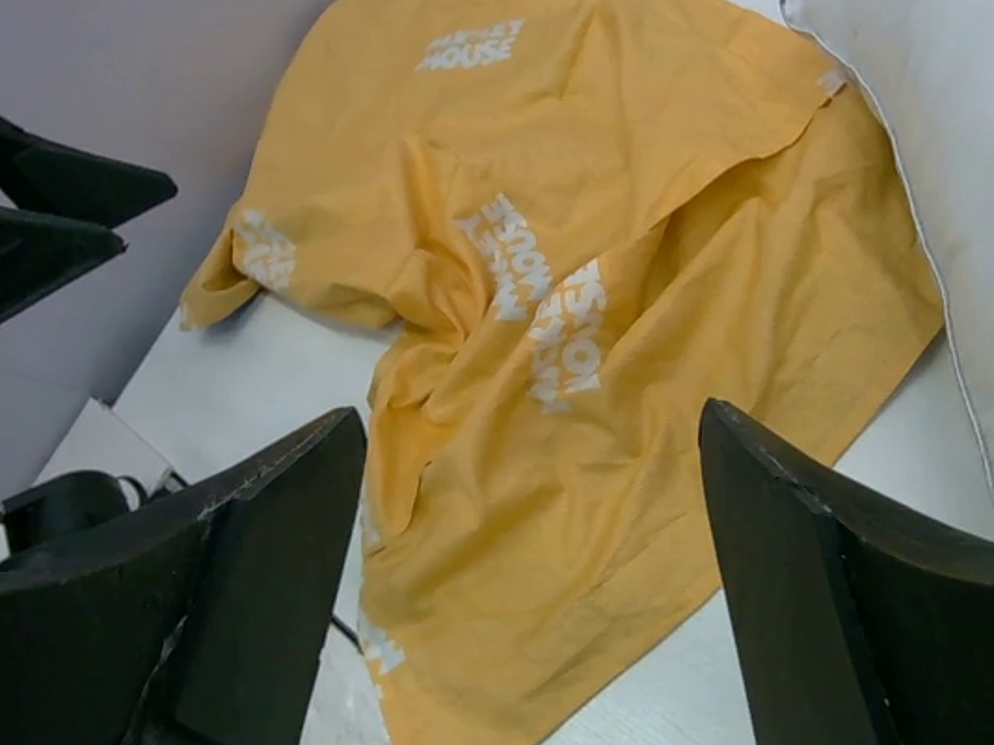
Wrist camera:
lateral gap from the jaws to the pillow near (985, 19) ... right 18.7cm
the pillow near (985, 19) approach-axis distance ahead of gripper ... 21.3cm
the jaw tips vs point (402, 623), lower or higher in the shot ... higher
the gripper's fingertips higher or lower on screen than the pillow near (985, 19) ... lower
